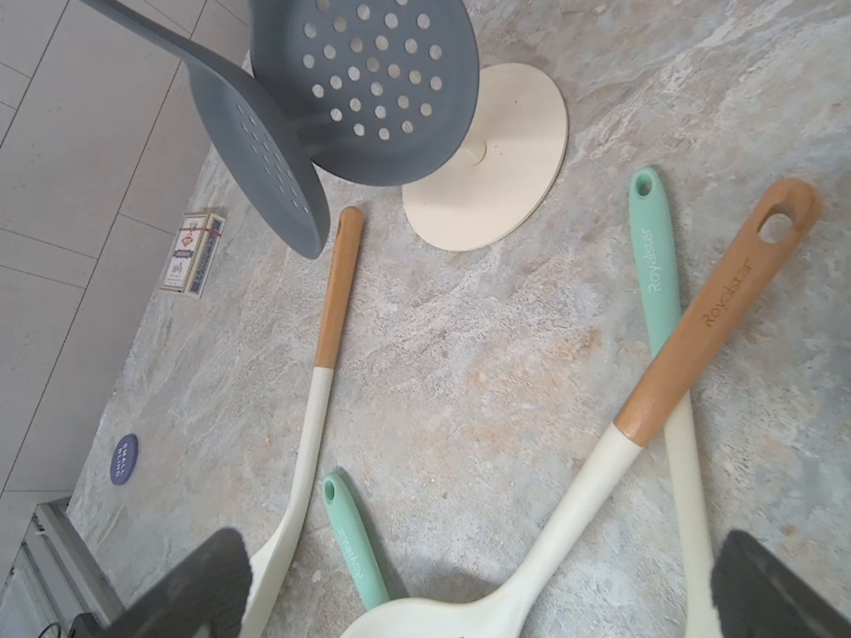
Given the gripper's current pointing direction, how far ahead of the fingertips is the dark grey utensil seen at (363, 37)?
18.6 cm from the fingertips.

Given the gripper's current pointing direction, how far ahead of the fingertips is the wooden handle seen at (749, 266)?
12.3 cm from the fingertips.

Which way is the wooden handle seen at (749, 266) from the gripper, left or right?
The wooden handle seen at (749, 266)? right.

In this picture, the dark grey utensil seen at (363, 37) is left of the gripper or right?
Should be left.

